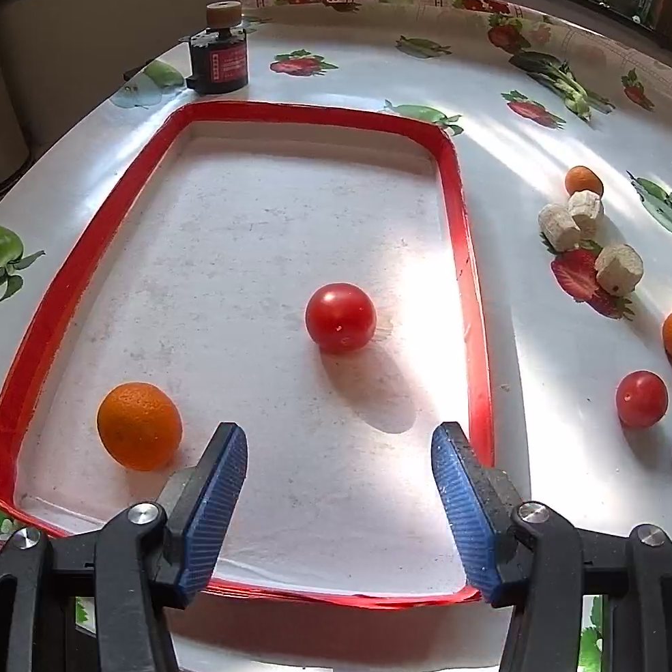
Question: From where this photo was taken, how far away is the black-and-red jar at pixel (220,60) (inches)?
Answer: 13.0in

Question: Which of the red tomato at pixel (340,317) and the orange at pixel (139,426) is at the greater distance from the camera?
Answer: the red tomato

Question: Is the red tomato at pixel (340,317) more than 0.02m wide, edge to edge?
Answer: yes

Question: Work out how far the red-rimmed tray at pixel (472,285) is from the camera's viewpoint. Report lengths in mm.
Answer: 197mm

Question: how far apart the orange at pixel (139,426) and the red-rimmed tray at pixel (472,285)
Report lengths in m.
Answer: 0.160m

